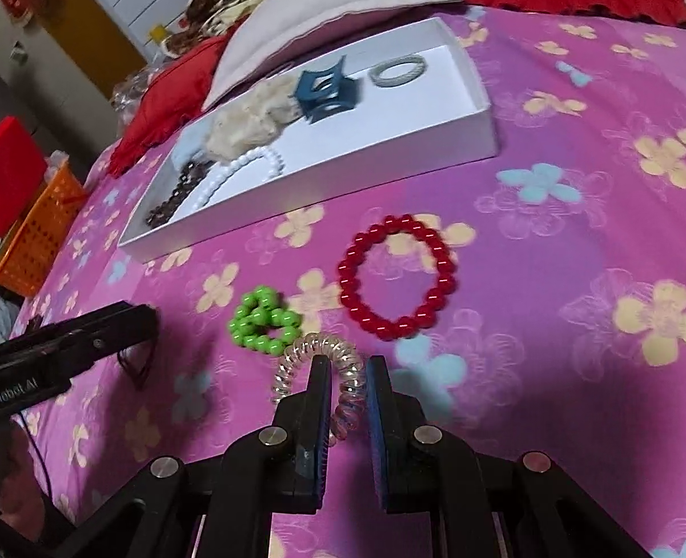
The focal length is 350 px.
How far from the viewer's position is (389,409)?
0.296 ft

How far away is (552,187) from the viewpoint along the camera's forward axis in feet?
0.511

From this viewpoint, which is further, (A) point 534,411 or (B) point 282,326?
(B) point 282,326

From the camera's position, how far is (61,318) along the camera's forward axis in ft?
1.255

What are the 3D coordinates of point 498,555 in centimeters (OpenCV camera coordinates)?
(2.7, 4.7, 4.2)

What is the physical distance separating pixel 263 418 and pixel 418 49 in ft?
1.171

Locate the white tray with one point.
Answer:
(476, 92)

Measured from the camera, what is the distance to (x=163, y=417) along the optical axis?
0.191 m

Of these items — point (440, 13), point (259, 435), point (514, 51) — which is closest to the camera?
point (259, 435)

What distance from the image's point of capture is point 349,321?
17.0 centimetres

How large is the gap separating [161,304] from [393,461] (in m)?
0.244

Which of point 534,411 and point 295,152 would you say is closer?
point 534,411

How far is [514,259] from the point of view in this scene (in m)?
0.147

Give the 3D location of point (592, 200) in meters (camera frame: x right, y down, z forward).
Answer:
(0.124, -0.039, 0.140)

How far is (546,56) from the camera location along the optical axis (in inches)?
7.99

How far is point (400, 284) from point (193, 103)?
57.3 cm

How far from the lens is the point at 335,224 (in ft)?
0.700

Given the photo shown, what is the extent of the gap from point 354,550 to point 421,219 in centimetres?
16.2

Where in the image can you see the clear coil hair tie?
(352, 380)
